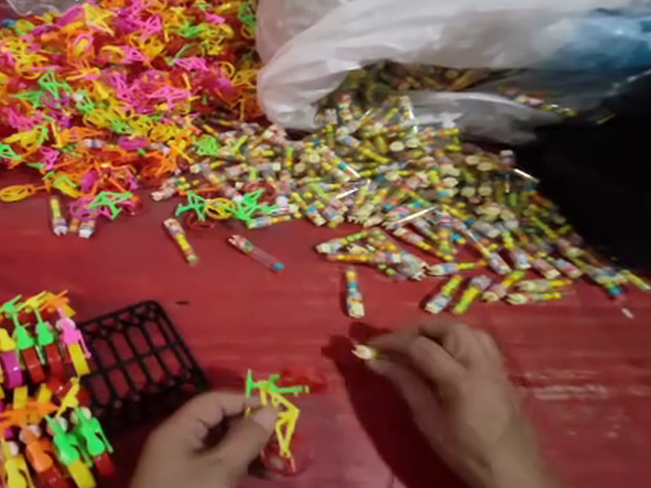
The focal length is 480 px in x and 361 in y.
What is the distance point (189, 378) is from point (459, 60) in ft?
1.424

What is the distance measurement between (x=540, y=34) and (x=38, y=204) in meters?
0.505

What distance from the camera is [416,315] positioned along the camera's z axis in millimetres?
491

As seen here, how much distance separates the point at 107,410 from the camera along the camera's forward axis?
35.1cm

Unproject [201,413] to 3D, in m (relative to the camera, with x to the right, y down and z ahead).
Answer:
(-0.079, 0.138, 0.315)

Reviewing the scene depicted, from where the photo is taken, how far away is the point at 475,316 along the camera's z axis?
20.42 inches

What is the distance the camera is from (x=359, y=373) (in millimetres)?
436

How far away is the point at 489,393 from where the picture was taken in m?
0.367

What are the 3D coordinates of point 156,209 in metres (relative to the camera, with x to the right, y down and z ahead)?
(-0.170, -0.043, 0.472)

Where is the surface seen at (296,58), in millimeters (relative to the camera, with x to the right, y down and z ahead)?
(-25, -239, 455)

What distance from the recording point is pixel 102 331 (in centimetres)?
38.4

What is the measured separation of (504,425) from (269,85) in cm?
41.4

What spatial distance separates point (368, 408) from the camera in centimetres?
43.1

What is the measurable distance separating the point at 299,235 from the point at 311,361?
15.3cm

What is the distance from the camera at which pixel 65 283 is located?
0.392 m

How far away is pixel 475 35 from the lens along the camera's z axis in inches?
17.40
